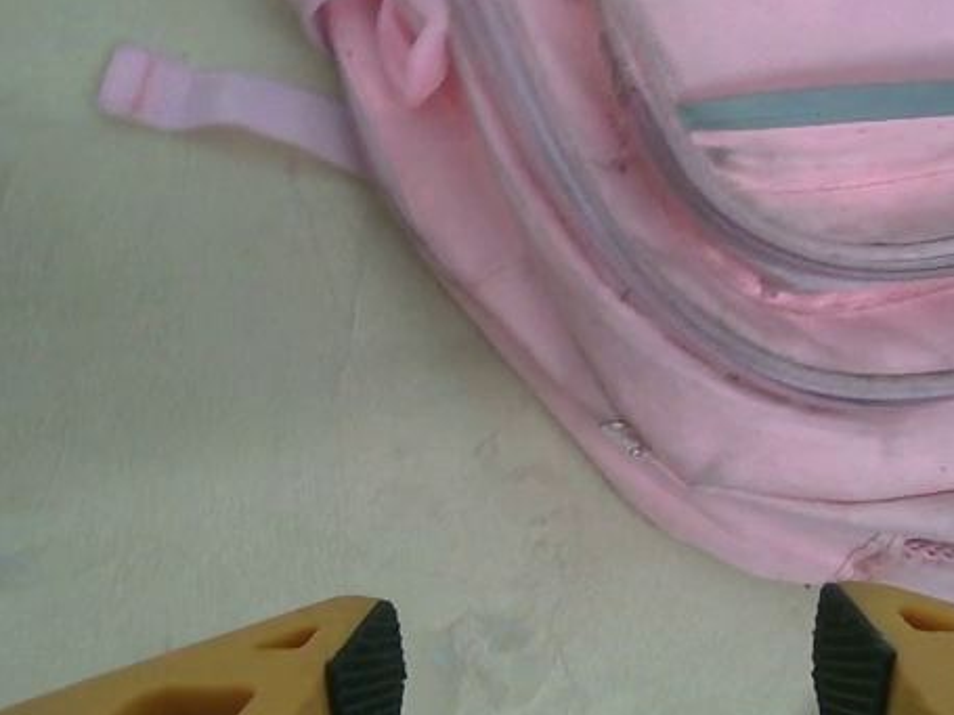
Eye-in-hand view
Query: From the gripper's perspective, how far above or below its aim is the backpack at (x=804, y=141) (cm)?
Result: Up 2.2 cm.
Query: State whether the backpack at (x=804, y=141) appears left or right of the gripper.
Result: Right.
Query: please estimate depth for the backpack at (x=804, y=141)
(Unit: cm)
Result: 21.1 cm.
